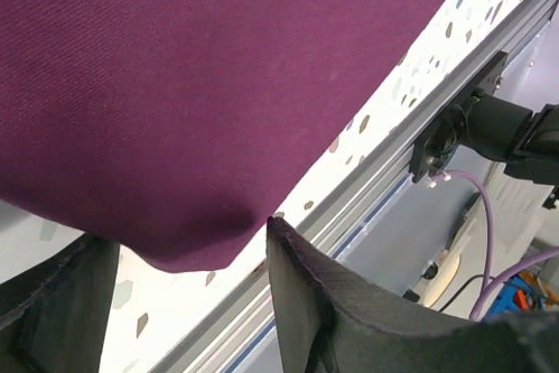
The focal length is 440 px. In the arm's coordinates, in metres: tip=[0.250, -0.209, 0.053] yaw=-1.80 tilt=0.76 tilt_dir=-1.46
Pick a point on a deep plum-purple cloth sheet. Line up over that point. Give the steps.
Deep plum-purple cloth sheet: at (129, 56)
Where the gripper would land: (193, 221)
Error right in the image ≈ -0.021 m
Error up in the image ≈ 0.066 m
Image right, in the arm's axes = (cos(yaw), sin(yaw)) = (cos(-1.80), sin(-1.80)) = (-0.227, -0.974)
Image up, in the arm's axes = (-sin(yaw), cos(yaw)) = (0.974, -0.227)
Move = error right × image right + error up × image up = -0.021 × (-0.227, -0.974) + 0.066 × (0.974, -0.227) = (0.069, 0.005) m
New position = tip + move = (0.250, -0.209) + (0.069, 0.005) = (0.319, -0.204) m
Length of the move = √(0.069² + 0.005²) = 0.069 m
Lined up before moving (within 0.02 m)? 0.069 ≥ 0.02, so no
